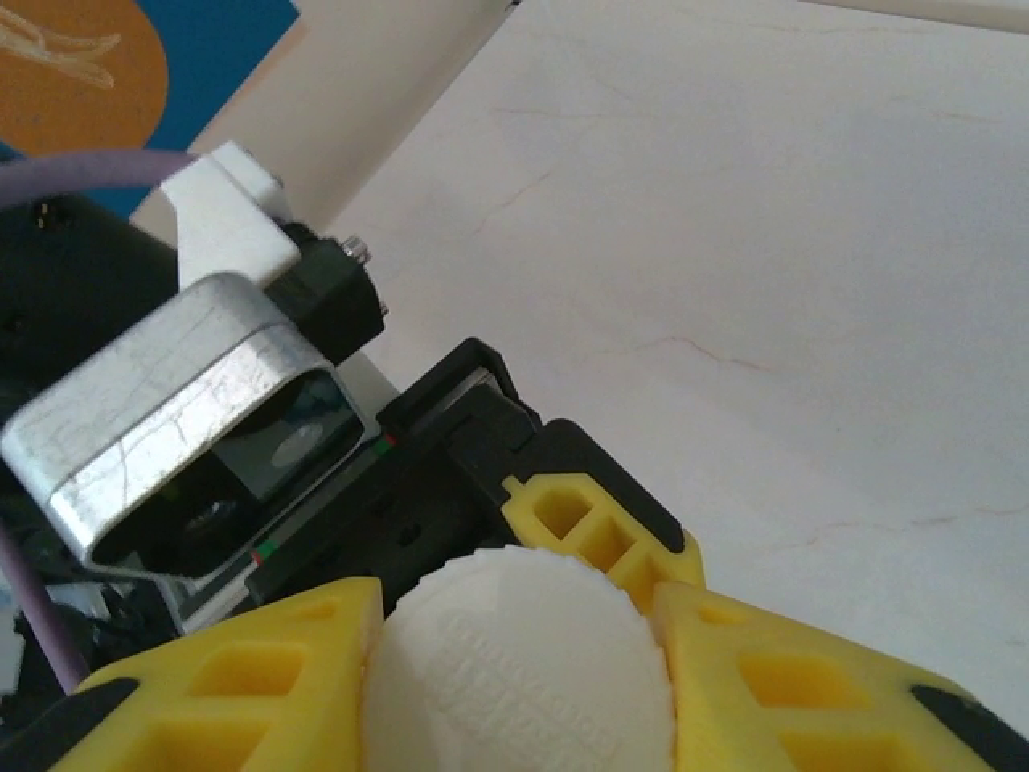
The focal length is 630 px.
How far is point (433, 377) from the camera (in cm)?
15.9
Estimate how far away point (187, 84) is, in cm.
58.6
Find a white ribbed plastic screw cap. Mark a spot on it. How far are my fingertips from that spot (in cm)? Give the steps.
Where the fingertips would meet: pixel (520, 612), depth ≈ 9.4 cm
White ribbed plastic screw cap: pixel (516, 663), depth ≈ 7.4 cm
Ahead = object depth − fingertip depth = 7.4 − 9.4 = -2.0 cm
Right of the fingertips ≈ -0.1 cm
Down from the fingertips ≈ -0.1 cm
Straight-line distance = √(ahead² + right² + down²) = √((-2.0)² + (-0.1)² + (-0.1)²) = 2.0 cm
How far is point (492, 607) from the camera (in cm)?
7.8
